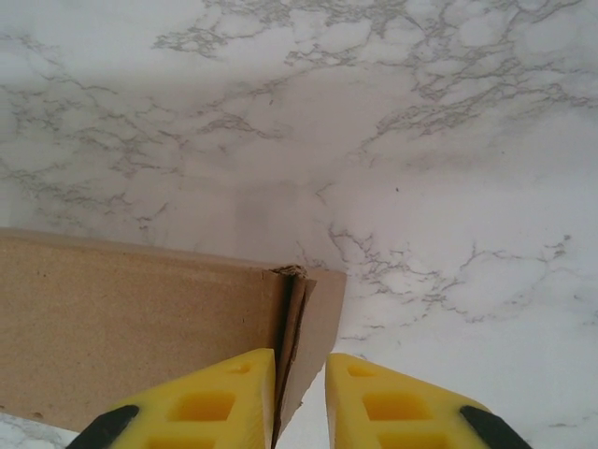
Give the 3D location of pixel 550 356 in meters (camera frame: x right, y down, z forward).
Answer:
(0.149, 0.077, 0.216)

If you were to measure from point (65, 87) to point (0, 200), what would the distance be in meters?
0.113

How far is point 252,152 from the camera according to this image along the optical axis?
10.74 inches

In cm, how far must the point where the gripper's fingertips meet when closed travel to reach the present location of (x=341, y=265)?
15.8

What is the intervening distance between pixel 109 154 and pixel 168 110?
2.39 inches

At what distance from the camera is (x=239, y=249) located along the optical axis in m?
0.264

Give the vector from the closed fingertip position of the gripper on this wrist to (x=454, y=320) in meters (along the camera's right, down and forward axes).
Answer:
(0.097, 0.022, 0.136)

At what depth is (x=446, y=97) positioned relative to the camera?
24.9cm

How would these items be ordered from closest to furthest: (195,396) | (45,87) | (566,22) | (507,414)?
(195,396) → (507,414) → (566,22) → (45,87)

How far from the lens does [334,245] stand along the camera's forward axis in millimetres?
251

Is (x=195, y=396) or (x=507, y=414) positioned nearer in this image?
(x=195, y=396)

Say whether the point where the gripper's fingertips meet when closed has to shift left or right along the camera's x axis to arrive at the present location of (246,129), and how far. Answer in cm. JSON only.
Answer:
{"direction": "left", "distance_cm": 4.0}

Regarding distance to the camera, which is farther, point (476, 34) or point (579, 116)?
point (476, 34)

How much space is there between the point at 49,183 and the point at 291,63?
224 millimetres

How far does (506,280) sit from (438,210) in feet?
0.194

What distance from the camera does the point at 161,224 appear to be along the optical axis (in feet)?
0.918

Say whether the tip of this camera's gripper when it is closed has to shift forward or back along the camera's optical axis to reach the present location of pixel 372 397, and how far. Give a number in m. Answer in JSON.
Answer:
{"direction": "back", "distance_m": 0.023}

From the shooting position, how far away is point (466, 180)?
0.786 ft

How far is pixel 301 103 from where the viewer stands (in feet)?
0.886

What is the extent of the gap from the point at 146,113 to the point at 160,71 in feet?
0.121

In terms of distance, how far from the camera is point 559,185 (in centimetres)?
22.8

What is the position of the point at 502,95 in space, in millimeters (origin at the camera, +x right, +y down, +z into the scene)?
(135, -87, 242)

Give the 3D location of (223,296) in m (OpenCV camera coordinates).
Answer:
(-0.026, 0.024, 0.127)

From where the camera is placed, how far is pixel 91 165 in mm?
300

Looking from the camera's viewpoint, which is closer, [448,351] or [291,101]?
[448,351]

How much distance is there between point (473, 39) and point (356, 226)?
15.2 cm

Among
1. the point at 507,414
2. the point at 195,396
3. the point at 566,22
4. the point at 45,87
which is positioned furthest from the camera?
the point at 45,87
